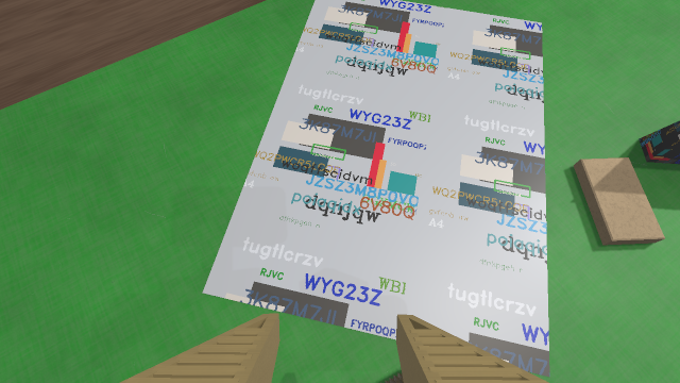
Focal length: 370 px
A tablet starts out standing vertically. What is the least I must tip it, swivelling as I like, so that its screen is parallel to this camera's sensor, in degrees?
64
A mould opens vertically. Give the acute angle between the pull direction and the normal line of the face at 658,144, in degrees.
90
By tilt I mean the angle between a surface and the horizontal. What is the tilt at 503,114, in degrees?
0
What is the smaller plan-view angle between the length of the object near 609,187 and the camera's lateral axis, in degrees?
88
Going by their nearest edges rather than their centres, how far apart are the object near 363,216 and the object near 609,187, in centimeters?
2.0
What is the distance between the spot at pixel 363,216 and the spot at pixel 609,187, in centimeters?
16.9
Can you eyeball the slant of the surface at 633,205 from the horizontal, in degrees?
0
